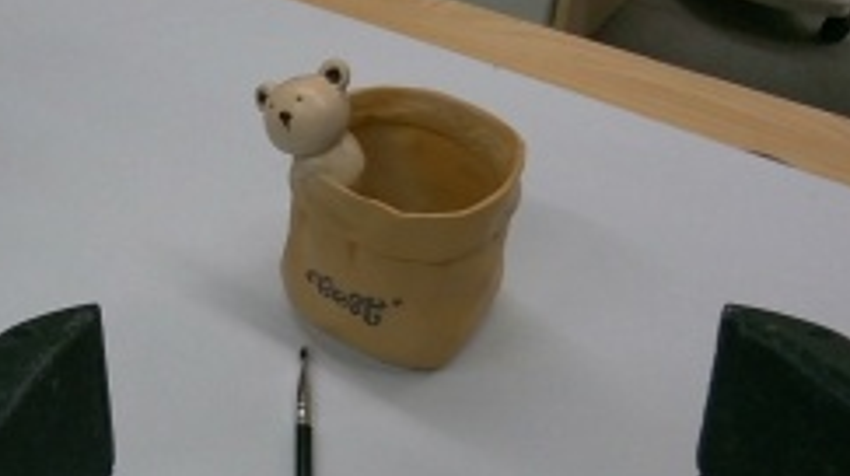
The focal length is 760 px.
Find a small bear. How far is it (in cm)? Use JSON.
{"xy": [299, 103], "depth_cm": 23.0}
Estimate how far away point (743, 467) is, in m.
0.09
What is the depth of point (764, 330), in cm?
8.9
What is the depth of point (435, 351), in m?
0.27
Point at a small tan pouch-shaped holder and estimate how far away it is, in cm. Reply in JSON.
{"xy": [393, 253], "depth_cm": 24.1}
